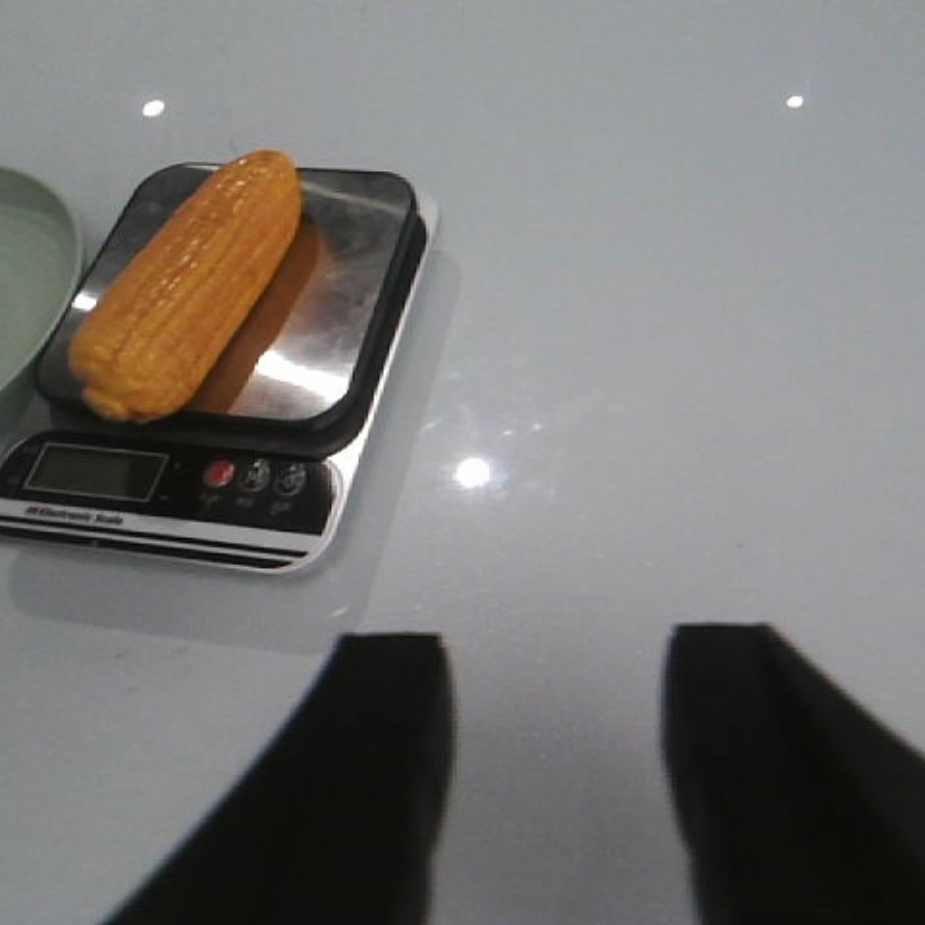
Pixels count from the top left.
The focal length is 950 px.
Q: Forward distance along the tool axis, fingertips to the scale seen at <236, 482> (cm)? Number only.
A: 23
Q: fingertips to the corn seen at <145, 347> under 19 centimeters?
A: no
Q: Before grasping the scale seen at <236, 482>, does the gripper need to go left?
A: yes
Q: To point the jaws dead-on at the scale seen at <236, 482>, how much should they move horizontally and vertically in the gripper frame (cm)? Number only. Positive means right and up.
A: -12, -7
